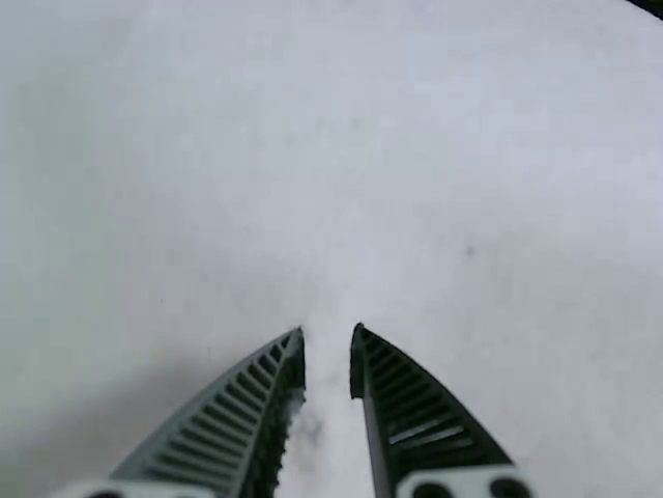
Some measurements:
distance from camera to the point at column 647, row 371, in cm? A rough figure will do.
About 17 cm from the camera.

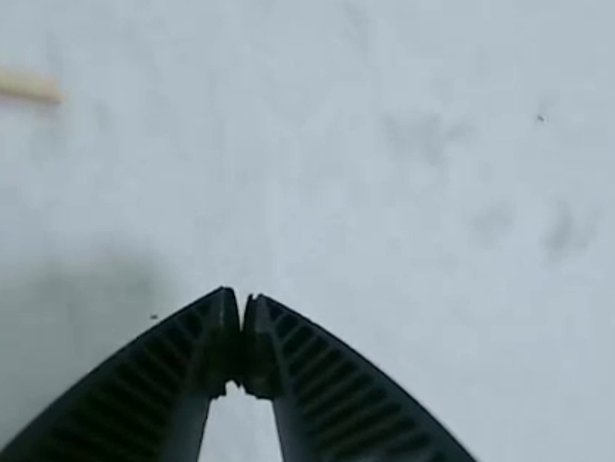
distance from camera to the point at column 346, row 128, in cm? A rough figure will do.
About 16 cm from the camera.

